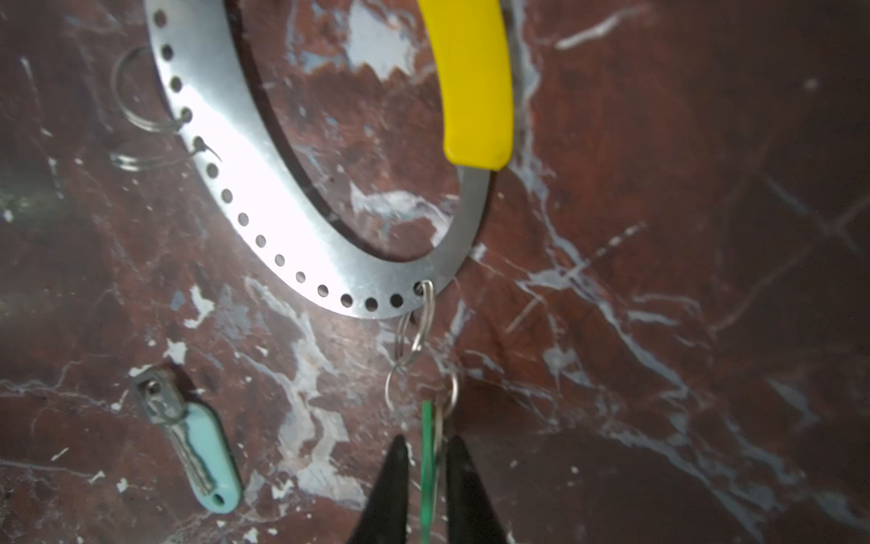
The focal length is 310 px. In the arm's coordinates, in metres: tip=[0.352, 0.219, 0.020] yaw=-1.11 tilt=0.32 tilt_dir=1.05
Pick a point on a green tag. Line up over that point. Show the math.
Green tag: at (427, 470)
Going straight down, the gripper lands at: (425, 426)
Offset right in the picture: about 0.004 m
Offset up in the picture: about 0.009 m (measured in the arm's xy plane; from this camera angle, the point appears below the landing spot)
Picture right, in the arm's axes = (cos(yaw), sin(yaw)) = (cos(-1.11), sin(-1.11)) = (0.445, -0.896)
Picture up, in the arm's axes = (-sin(yaw), cos(yaw)) = (0.896, 0.445)
Move = offset right * picture right + offset up * picture up = 0.004 * (0.445, -0.896) + 0.009 * (0.896, 0.445) = (0.010, 0.000) m
New position = tip + move = (0.352, 0.219) + (0.010, 0.000) = (0.362, 0.219) m
Length of the move = sqrt(0.010^2 + 0.000^2) = 0.010 m
Lined up before the move (within 0.02 m)? 0.010 < 0.02, so yes
